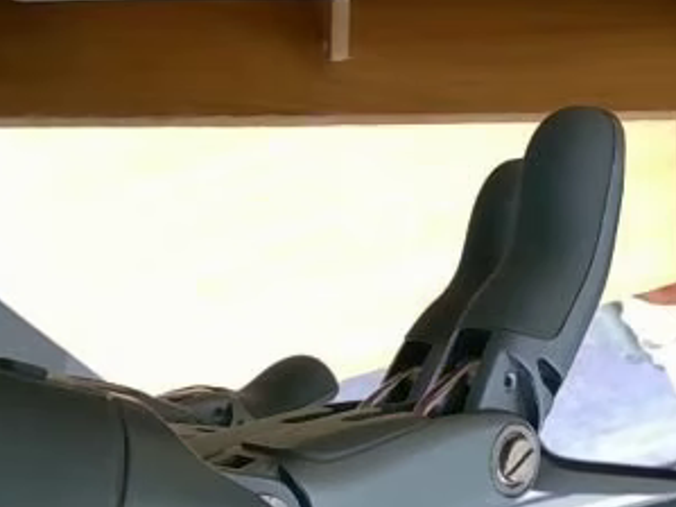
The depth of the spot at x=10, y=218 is forty-six centimetres.
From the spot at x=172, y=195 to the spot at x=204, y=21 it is twenty-five centimetres.
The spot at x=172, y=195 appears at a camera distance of forty-six centimetres.
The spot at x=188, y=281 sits fifty-two centimetres from the camera.
